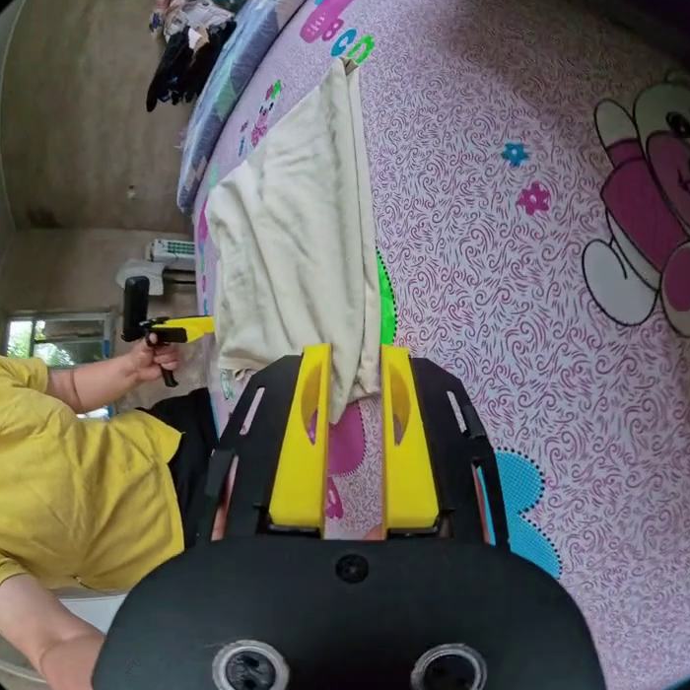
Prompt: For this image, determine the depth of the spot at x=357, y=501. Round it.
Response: 7 inches

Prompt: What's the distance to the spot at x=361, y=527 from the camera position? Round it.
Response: 7 inches

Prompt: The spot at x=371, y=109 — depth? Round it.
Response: 6 inches

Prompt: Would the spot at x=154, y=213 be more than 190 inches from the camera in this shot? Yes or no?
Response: No

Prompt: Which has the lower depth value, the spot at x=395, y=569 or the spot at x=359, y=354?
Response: The spot at x=395, y=569

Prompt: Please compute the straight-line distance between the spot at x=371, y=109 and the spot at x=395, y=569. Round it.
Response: 9 inches

